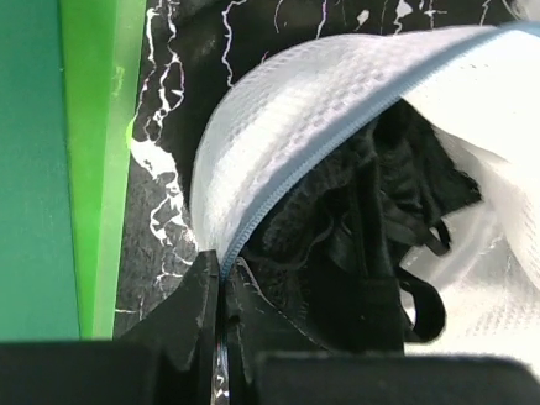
Figure out whether the bra located at column 378, row 236 or the point at column 225, row 269 is nearer the camera.
A. the point at column 225, row 269
B. the bra located at column 378, row 236
A.
Where along the depth axis is the point at column 491, row 324, counting from the camera?
A. 21.8cm
B. 13.5cm
C. 35.3cm
A.
From this vantage point, how far off is the point at column 539, row 164?
A. 32.3cm
B. 11.1cm
C. 55.1cm
D. 18.9cm
D.
What is the distance between the camera and the point at column 42, row 274?
A. 14.4cm
B. 23.3cm
B.
Seen from the camera, which is farther off, the point at column 77, row 188 or the point at column 366, row 287?
A. the point at column 77, row 188
B. the point at column 366, row 287
A.
Can you measure the point at column 436, row 263 to the bra located at column 378, row 236?
A. 2.4cm
B. 5.1cm
B.
How far is the point at column 436, row 263 from me, looking through this camera?
A. 8.1cm
B. 4.8cm
C. 13.6cm
D. 22.9cm
D.
